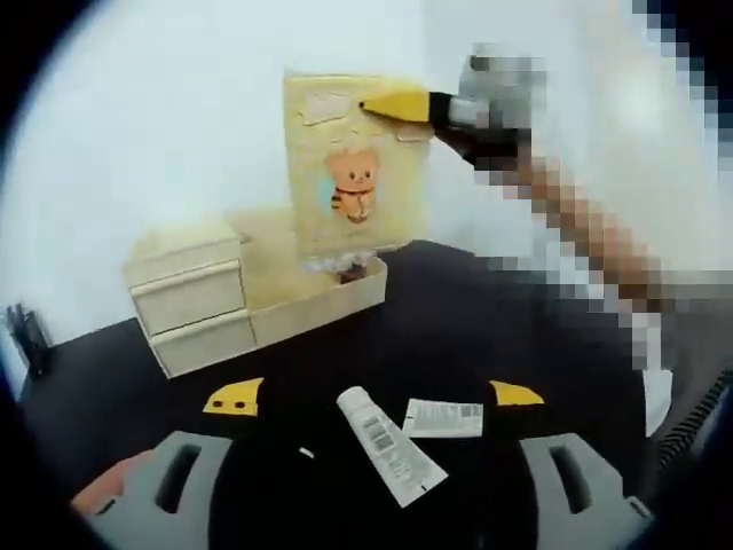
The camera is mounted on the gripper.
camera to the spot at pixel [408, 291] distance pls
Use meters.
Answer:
0.437 meters
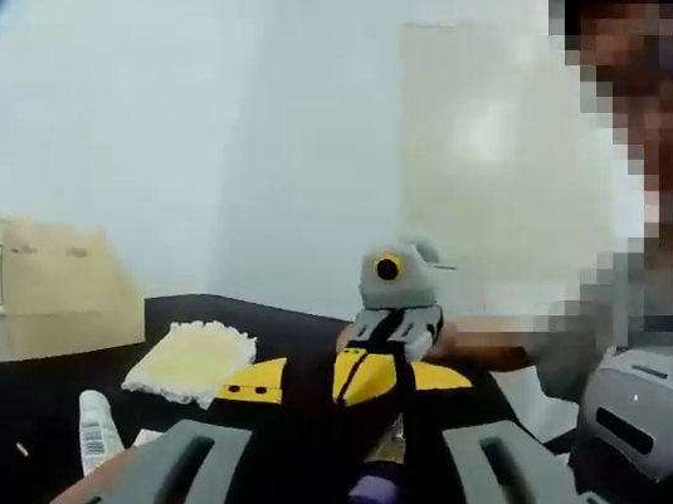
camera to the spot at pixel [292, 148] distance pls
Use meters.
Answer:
0.658 meters
